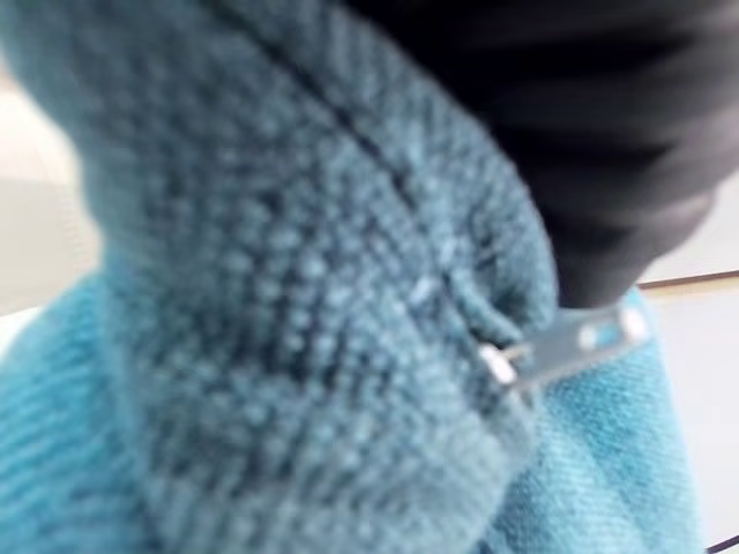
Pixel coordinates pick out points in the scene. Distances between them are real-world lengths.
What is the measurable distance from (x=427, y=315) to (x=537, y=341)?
0.023 m

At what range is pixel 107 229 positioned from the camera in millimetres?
61

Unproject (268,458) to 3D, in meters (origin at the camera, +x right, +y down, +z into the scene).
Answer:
(-0.019, 0.029, 0.059)

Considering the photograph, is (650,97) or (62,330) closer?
(650,97)

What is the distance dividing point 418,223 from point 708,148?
0.049 meters

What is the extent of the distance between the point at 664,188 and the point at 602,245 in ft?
0.045

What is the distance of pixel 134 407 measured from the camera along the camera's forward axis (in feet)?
0.206

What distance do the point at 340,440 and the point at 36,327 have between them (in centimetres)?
6.9

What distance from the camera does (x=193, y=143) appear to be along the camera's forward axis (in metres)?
0.056

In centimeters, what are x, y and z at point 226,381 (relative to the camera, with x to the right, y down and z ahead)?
(-2.6, 1.6, 6.0)

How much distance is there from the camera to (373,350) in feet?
0.200

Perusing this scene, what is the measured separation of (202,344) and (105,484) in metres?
0.028

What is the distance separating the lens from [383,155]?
0.193ft

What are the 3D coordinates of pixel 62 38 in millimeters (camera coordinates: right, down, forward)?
(-43, -34, 46)

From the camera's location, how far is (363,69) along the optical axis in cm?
5.5

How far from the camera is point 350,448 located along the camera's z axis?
2.44 inches

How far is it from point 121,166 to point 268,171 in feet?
0.077

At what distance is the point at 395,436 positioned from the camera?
0.064 meters

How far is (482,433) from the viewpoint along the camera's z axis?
2.79 inches
